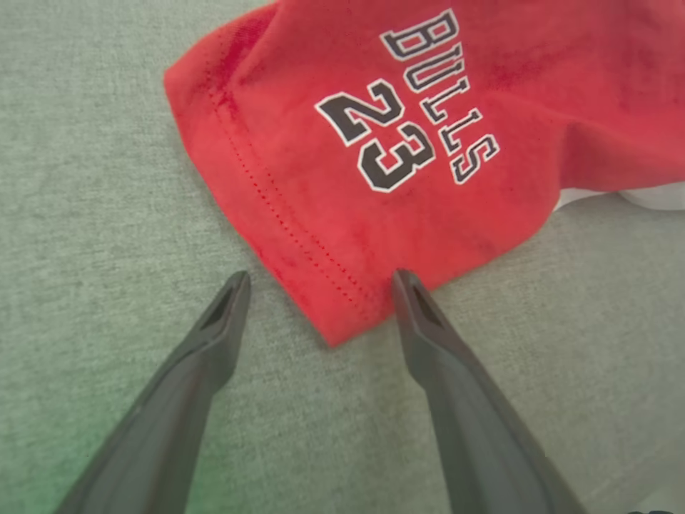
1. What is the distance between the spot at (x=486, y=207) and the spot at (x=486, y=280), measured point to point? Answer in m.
0.03 m.
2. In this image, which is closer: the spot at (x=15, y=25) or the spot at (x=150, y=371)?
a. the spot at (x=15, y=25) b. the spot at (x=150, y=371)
b. the spot at (x=150, y=371)
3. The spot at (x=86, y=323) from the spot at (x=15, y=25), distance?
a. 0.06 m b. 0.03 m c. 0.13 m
c. 0.13 m
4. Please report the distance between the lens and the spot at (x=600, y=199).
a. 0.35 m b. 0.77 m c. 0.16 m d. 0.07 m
c. 0.16 m
